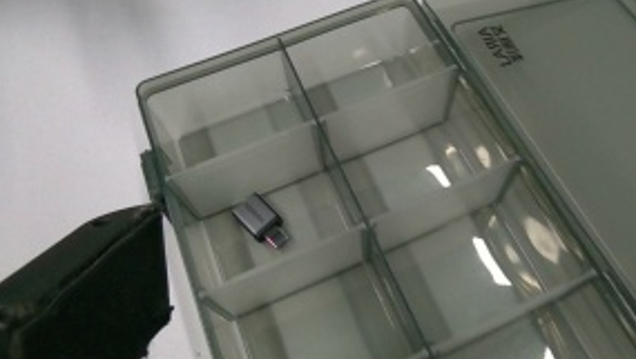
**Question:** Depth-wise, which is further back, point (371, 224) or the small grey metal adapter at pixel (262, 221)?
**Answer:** small grey metal adapter at pixel (262, 221)

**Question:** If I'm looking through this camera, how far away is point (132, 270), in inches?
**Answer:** 3.1

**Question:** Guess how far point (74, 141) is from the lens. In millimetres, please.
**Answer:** 254

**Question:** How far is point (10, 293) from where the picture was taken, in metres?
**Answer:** 0.064

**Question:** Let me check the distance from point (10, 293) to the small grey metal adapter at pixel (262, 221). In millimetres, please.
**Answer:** 151

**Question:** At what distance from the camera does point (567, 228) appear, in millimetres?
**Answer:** 174

